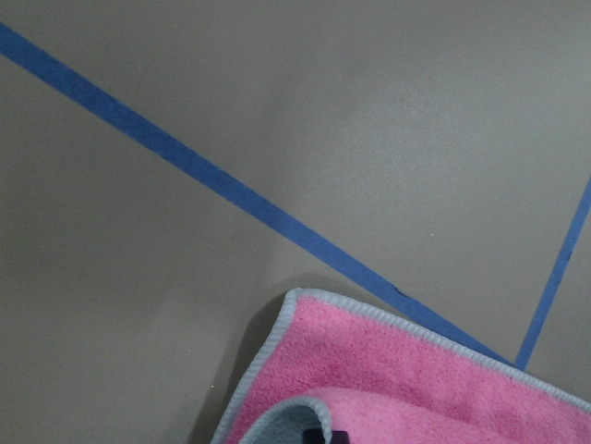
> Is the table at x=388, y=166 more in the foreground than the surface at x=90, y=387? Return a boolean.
false
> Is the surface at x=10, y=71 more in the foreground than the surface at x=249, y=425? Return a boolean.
true
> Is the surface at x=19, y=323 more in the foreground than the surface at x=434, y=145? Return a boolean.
true
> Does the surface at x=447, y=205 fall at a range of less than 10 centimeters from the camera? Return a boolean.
false
